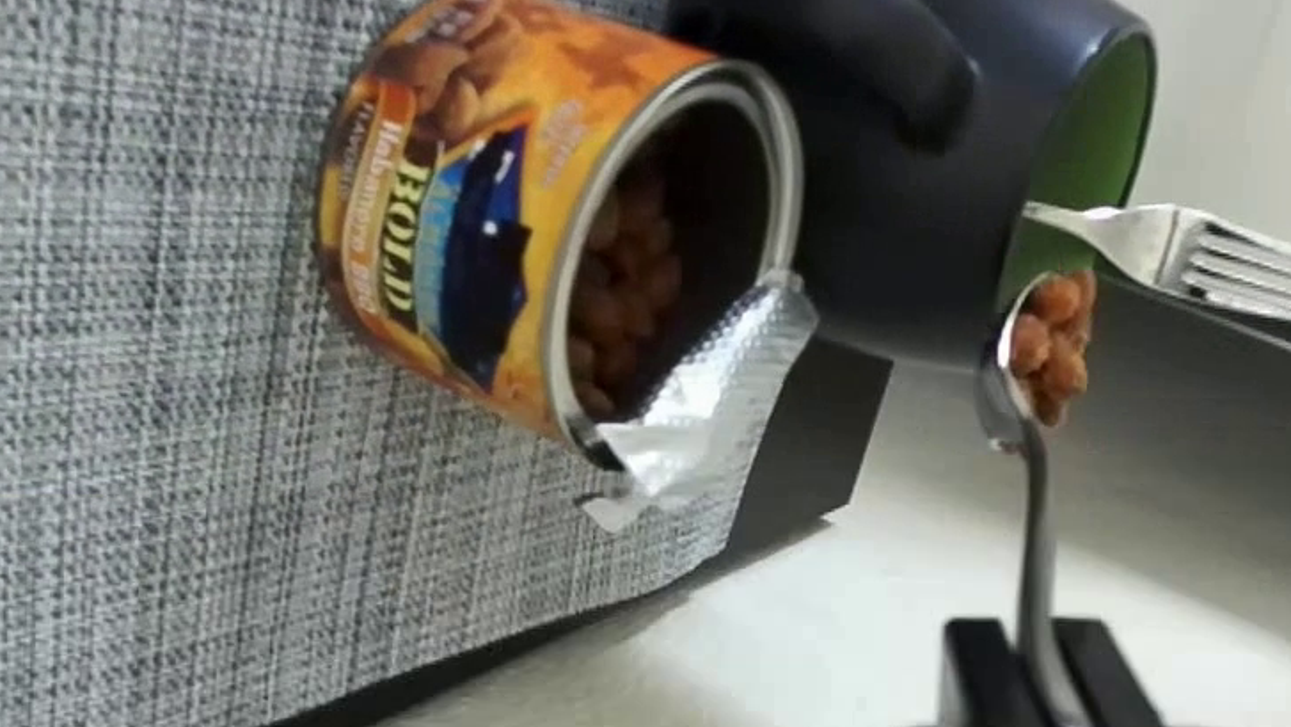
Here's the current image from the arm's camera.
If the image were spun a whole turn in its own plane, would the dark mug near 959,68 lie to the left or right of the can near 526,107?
Right.

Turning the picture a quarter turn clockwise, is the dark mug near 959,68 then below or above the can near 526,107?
Below.

